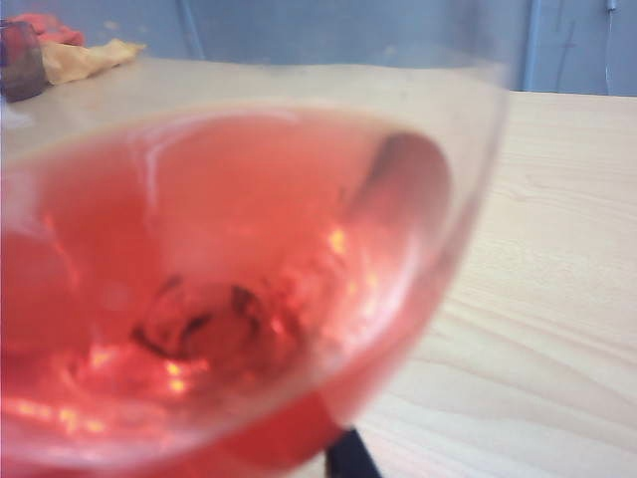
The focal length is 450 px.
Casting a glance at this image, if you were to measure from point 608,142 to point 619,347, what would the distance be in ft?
0.695

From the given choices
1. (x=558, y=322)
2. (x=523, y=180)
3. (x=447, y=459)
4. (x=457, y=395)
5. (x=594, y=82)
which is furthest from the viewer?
(x=594, y=82)

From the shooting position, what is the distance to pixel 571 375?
0.572 ft

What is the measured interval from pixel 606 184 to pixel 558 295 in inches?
4.69

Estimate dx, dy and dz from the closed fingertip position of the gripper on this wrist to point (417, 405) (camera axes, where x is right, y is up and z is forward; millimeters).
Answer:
(44, -27, 76)

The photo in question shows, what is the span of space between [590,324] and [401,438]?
0.324 feet

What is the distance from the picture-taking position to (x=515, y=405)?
167 millimetres

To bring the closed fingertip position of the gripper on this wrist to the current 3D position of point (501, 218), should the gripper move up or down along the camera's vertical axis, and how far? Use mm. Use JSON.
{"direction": "up", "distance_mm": 48}

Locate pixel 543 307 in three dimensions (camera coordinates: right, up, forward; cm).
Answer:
(10.0, -3.2, 20.6)

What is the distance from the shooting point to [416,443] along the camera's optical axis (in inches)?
6.29

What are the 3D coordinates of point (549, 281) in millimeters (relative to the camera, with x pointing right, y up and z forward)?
(109, -21, 220)

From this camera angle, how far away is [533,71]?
4.740 feet

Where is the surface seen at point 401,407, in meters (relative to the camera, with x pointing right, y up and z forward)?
(0.029, -0.065, 0.172)

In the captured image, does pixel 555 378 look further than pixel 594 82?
No

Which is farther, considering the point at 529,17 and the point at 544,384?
the point at 529,17

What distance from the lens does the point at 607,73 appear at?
52.28 inches

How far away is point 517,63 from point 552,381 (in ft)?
4.991

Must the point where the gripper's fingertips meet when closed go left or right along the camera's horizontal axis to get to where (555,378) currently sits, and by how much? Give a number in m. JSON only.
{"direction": "right", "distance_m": 0.098}

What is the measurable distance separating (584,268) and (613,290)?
1.8 centimetres

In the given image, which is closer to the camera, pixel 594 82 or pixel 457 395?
pixel 457 395

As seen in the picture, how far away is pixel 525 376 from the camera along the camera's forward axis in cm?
17.7

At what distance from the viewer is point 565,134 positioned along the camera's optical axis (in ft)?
1.174

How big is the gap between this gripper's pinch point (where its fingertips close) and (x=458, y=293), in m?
0.146

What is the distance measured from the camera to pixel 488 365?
0.184 m

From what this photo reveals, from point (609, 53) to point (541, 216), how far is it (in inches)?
53.02

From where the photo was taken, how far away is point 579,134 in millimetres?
354

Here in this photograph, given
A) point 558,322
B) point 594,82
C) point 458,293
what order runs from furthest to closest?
point 594,82
point 458,293
point 558,322
